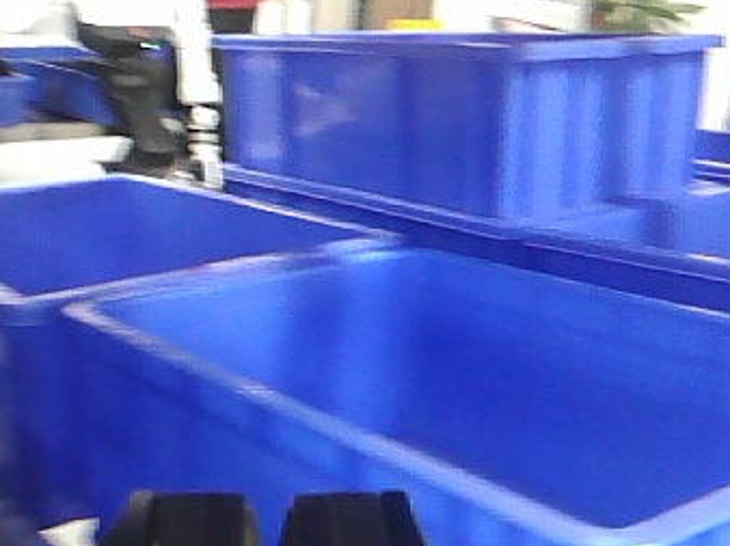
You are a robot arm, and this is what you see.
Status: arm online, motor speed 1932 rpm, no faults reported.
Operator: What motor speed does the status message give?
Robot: The motor speed is given as 1932 rpm.
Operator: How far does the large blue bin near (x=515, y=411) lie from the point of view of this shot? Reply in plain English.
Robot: Somewhere near 0.774 m.
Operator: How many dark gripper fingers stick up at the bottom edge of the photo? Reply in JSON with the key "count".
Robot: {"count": 2}
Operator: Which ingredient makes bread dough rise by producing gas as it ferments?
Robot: Yeast
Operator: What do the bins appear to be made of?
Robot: Hard plastic
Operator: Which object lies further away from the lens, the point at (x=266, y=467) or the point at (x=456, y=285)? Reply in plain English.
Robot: Probably the point at (x=456, y=285).
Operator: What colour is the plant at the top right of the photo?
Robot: The plant is green.
